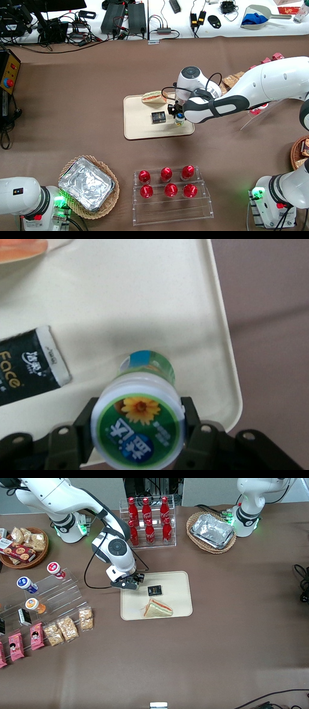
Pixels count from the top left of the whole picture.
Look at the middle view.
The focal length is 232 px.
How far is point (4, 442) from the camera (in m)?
0.097
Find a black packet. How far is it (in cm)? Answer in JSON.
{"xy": [13, 367], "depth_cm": 18.8}
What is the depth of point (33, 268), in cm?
19.9
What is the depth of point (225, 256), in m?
0.198
